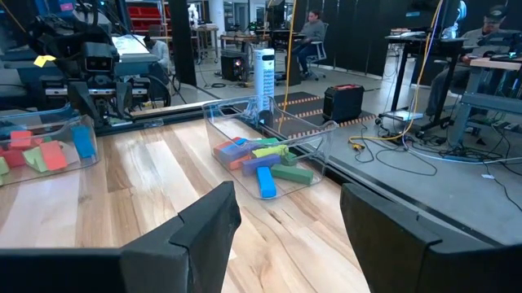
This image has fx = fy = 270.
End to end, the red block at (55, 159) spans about 2.2 inches.
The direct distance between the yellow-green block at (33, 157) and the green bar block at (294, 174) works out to 19.5 inches.
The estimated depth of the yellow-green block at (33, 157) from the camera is 19.6 inches.
